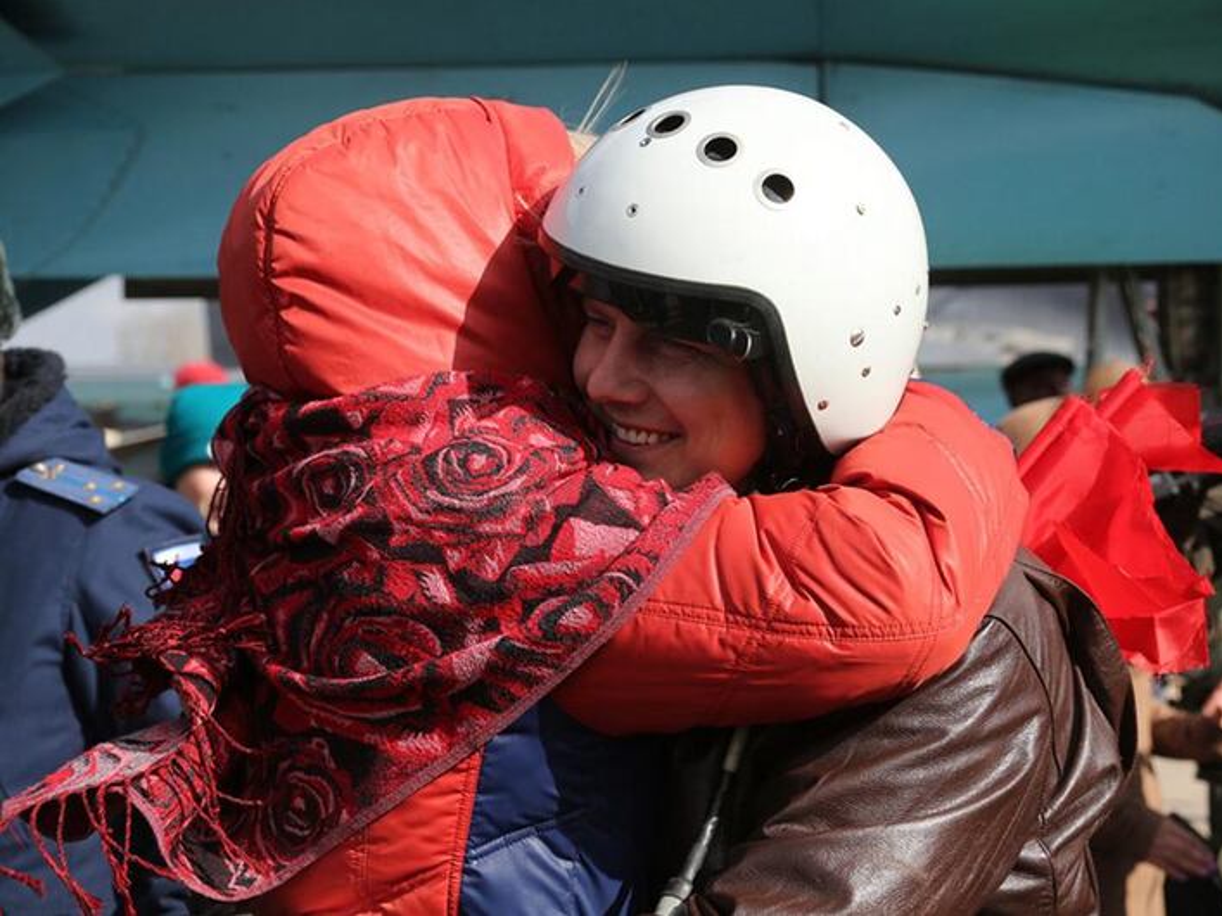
So how far is the white flight helmet seen at column 757, row 249 from the jacket hood seen at column 394, row 248? Answer: 0.24 m
Depth of the brown leather jacket seen at column 942, row 778 from the viewer? Answer: 1.46 m
Estimate how far from the lens the jacket hood seen at column 394, row 248 is. Answer: 1.45 m
